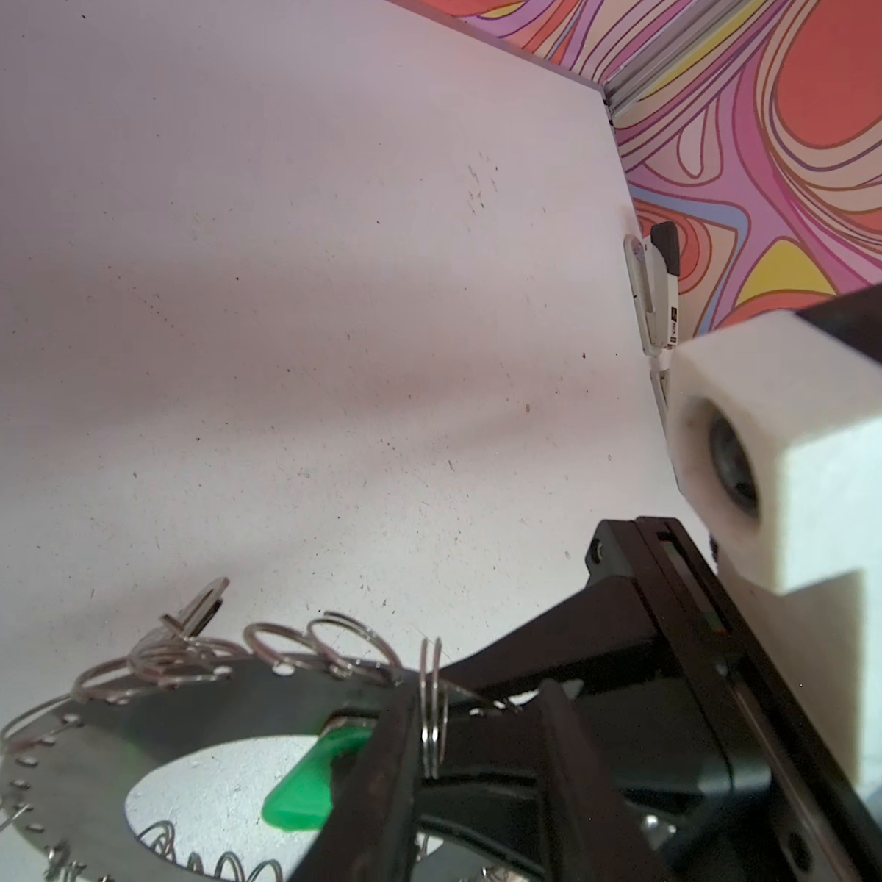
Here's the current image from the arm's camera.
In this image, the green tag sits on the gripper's left.
